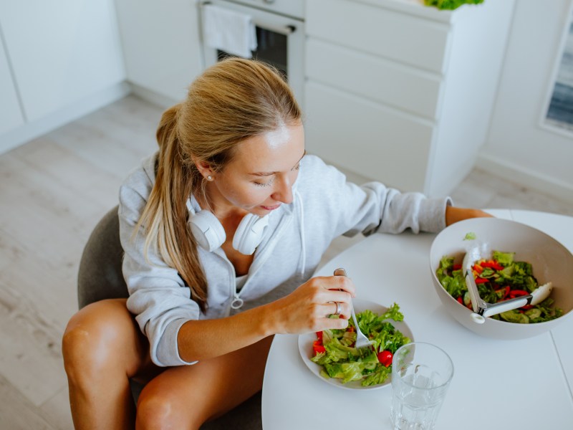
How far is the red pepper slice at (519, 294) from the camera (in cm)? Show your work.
Edges: (508, 294), (527, 291)
True size ≈ 3.3 cm
Size in pixels = √((527 - 508)² + (294 - 291)²) = 19 px
Focal length ≈ 600 px
Depth = focal length · true size / size in pixels = 600 · 3.3 / 19 = 104.2 cm
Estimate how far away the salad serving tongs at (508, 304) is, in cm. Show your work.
Edges: (472, 308), (552, 283)
True size ≈ 14.4 cm
Size in pixels = √((552 - 472)² + (308 - 283)²) = 84 px
Depth = focal length · true size / size in pixels = 600 · 14.4 / 84 = 102.9 cm
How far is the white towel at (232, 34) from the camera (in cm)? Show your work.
Edges: (202, 31), (255, 31)
True size ≈ 23.0 cm
Size in pixels = 255 - 202 = 53 px
Depth = focal length · true size / size in pixels = 600 · 23.0 / 53 = 260.4 cm
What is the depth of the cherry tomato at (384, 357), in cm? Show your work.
Edges: (386, 350), (385, 367)
True size ≈ 2.8 cm
Size in pixels = √((386 - 385)² + (367 - 350)²) = 17 px
Depth = focal length · true size / size in pixels = 600 · 2.8 / 17 = 98.8 cm
